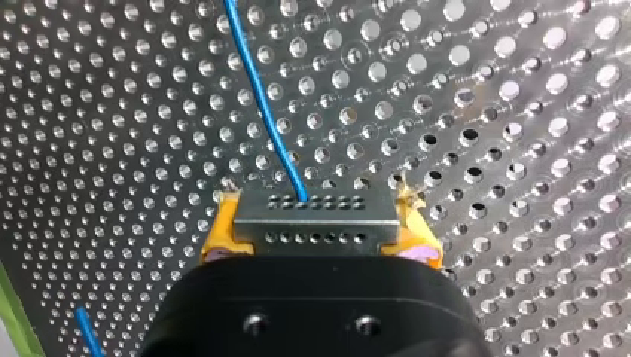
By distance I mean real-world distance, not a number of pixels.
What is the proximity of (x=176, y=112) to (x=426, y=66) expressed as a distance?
0.157 m

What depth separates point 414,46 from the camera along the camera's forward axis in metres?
0.218

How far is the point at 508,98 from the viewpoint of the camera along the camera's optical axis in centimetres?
21.2

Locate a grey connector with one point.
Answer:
[316, 219]

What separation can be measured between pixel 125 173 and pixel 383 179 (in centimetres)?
18.6

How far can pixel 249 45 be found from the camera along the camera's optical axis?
24.9 centimetres

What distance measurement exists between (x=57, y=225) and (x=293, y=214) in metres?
0.327

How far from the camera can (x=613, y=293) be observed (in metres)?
0.229

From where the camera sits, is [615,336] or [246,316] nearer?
[246,316]

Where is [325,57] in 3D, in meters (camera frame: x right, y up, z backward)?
(0.006, 0.067, -0.236)

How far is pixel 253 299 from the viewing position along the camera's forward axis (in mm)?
78

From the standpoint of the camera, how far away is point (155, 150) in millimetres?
303

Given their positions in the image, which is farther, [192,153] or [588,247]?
[192,153]

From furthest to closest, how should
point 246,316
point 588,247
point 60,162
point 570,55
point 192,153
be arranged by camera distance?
point 60,162
point 192,153
point 588,247
point 570,55
point 246,316

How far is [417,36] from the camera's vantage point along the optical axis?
0.216 meters

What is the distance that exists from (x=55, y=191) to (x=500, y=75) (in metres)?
0.329

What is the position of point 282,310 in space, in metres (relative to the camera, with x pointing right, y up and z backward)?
(-0.005, -0.022, -0.076)

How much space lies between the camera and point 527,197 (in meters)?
0.226

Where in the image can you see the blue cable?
[261, 104]
